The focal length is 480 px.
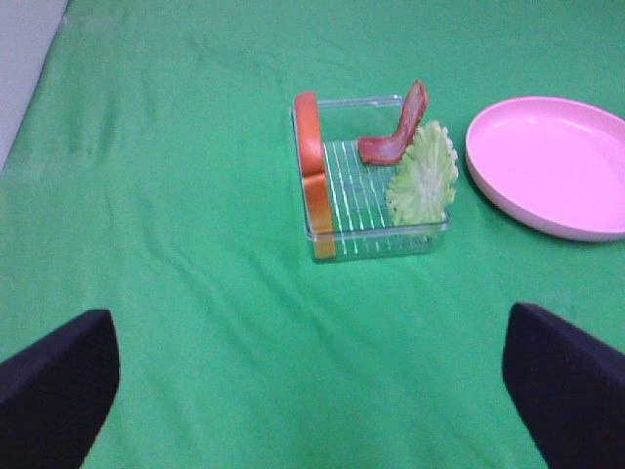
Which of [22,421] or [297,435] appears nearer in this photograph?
[22,421]

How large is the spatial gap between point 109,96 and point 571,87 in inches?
24.09

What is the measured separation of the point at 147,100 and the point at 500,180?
444 millimetres

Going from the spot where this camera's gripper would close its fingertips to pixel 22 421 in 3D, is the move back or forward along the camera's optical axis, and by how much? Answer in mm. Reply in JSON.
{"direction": "back", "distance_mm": 38}

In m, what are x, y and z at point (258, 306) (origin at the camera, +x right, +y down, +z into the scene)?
(-0.047, 0.084, 0.432)

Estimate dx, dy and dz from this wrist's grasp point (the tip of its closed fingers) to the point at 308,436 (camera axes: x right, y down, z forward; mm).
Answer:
(-2, 135, 241)

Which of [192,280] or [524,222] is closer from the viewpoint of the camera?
[192,280]

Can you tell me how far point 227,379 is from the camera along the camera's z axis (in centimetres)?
38.9

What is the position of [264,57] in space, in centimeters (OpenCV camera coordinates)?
(-6.7, -22.5, 69.7)

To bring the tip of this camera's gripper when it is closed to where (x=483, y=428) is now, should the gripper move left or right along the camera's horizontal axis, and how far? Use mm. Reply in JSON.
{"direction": "right", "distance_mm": 130}

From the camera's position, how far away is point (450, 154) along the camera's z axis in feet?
1.41

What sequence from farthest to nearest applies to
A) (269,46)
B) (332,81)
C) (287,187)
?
1. (269,46)
2. (332,81)
3. (287,187)

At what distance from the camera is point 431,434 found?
0.36 metres

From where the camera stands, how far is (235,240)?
1.575 ft

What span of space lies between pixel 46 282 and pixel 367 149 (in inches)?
13.96

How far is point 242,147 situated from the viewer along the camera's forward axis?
1.876 ft

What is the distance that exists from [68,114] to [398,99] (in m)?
0.41

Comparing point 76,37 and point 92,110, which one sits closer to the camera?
point 92,110

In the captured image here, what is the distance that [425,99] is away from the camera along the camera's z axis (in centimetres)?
49.3

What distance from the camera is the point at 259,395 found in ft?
1.25

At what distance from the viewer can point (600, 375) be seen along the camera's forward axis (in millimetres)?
86

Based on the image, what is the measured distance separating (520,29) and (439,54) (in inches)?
5.98

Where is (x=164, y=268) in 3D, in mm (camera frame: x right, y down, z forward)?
(-139, 52, 459)

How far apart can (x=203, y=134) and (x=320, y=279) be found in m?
0.25

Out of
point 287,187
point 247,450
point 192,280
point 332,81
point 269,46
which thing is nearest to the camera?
point 247,450

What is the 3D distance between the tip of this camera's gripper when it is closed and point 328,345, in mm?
299

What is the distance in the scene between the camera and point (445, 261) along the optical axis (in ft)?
1.53
